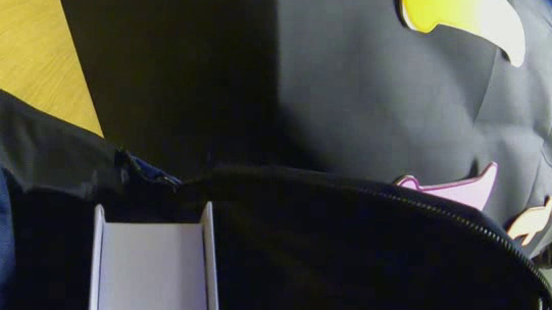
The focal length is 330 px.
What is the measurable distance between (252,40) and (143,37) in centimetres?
9.2

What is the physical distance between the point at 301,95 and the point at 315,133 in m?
0.058

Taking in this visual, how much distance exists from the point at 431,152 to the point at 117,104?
419 millimetres

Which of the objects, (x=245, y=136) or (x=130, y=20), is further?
(x=245, y=136)

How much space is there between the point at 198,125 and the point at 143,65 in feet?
0.300

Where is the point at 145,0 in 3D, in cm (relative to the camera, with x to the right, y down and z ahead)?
(-8.7, -14.8, 22.2)

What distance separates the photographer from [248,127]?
1.116 ft

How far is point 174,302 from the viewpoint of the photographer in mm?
82

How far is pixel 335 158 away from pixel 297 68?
0.142 meters

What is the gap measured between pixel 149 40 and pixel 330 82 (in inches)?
7.05

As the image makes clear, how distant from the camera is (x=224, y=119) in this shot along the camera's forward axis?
1.068 feet

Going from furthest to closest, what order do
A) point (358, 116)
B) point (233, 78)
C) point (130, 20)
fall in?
point (358, 116) → point (233, 78) → point (130, 20)

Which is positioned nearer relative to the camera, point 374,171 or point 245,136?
point 245,136

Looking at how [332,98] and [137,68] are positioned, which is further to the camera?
[332,98]

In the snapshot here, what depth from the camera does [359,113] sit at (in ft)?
1.210

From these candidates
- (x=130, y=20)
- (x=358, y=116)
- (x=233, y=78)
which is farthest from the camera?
(x=358, y=116)

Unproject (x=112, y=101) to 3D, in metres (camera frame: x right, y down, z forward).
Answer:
(-0.152, -0.066, 0.285)

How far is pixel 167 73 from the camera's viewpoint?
0.275 m

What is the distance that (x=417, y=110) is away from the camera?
0.397 m

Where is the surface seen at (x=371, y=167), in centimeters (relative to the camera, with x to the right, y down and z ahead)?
(13.1, 1.3, 42.7)

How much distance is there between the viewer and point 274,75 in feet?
1.001

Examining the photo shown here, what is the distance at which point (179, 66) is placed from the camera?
0.272 m

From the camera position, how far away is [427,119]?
41.2cm
